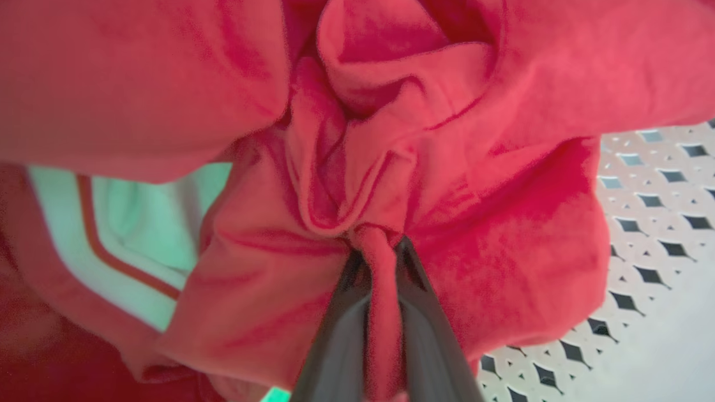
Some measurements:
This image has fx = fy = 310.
What distance is the spot at (518, 394) from the camera at, in meters? 0.105
What distance is the spot at (628, 268) from the camera at, in meters? 0.103
What distance is the spot at (513, 367) from the camera at, in meters? 0.111
What distance is the spot at (705, 199) from the camera at, in meters? 0.096
What distance is the spot at (516, 390) from the camera at, in meters? 0.106
What distance is the spot at (664, 300) from the camera at, in meters? 0.093
Has the spot at (714, 216) got more than 0.2 m of space between it and the camera? no
